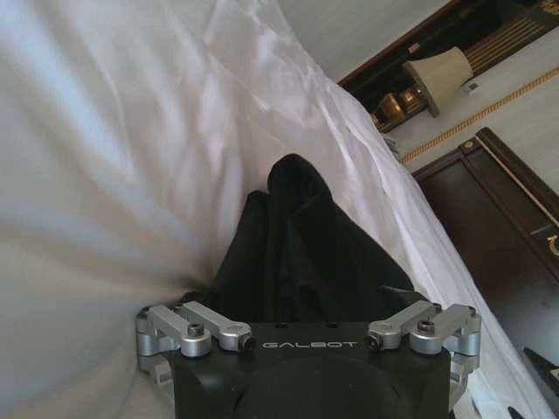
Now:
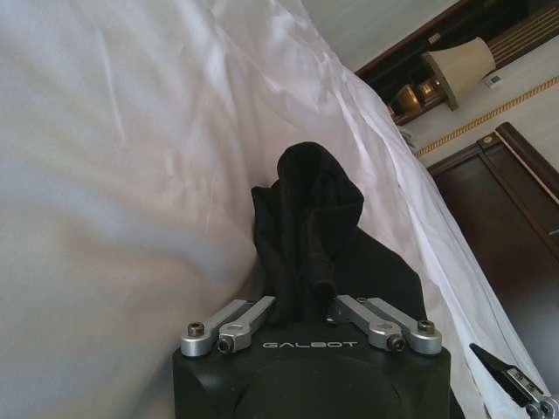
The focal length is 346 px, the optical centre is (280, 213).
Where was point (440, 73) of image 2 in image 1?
[420, 82]
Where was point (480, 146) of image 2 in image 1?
[462, 151]
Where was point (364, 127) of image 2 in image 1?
[349, 137]
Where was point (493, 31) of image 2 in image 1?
[468, 41]
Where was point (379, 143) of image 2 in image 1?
[364, 152]
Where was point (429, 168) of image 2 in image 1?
[414, 174]
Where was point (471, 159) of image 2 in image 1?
[454, 163]
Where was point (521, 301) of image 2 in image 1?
[508, 300]
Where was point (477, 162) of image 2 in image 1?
[460, 167]
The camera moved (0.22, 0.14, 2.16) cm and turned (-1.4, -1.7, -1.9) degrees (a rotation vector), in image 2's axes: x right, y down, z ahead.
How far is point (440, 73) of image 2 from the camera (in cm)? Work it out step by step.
In image 1: (420, 82)
Lens distortion: small
Corrected for the turn = (420, 82) rotated by (1.4, 1.7, 1.9) degrees = (438, 75)
Disparity in x = 438 - 440 = -2 px, too small to triangulate
Depth ~ 215.2 cm
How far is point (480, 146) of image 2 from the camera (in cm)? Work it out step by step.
In image 1: (462, 151)
Lens distortion: small
Corrected for the turn = (462, 151) rotated by (1.4, 1.7, 1.9) degrees = (478, 148)
Disparity in x = 478 - 480 = -2 px, too small to triangulate
Depth ~ 198.7 cm
